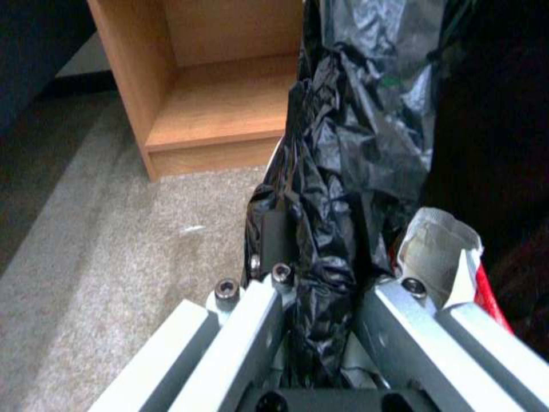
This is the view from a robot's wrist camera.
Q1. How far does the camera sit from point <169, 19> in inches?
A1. 29.1

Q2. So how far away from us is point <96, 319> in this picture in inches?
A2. 17.3

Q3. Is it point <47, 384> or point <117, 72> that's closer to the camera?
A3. point <47, 384>

